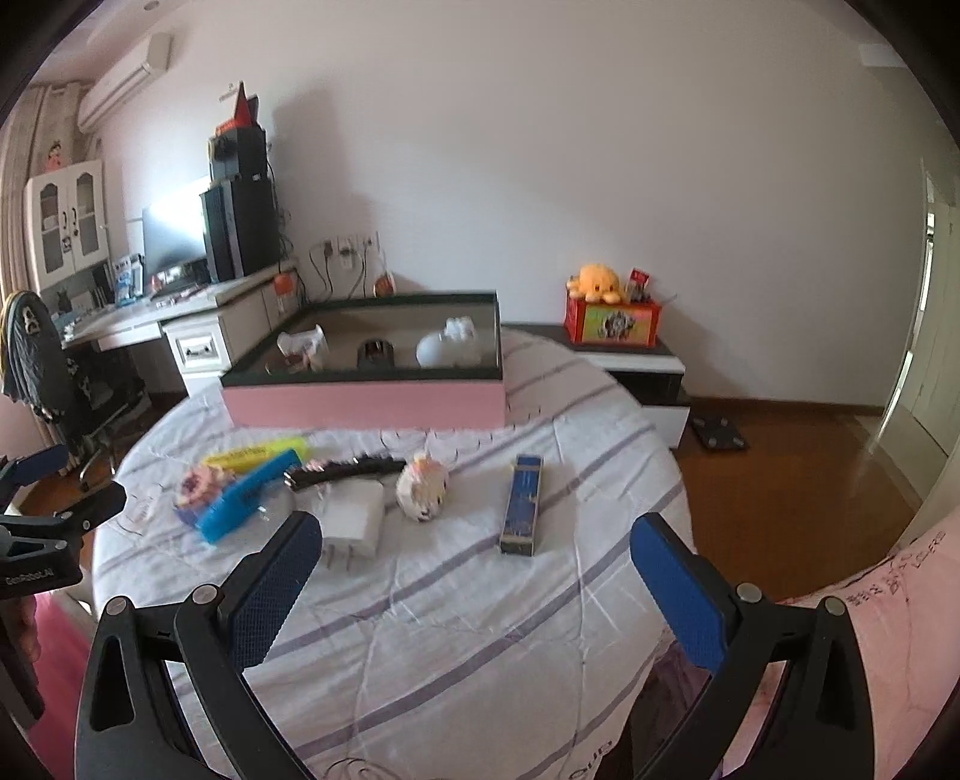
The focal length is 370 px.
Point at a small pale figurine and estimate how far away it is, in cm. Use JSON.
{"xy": [421, 483], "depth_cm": 22.7}
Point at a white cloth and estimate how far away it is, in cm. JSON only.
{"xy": [448, 656], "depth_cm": 15.1}
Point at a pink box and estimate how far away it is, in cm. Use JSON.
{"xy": [395, 396], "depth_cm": 30.3}
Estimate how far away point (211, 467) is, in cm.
23.9
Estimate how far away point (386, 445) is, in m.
0.301
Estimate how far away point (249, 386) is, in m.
0.303
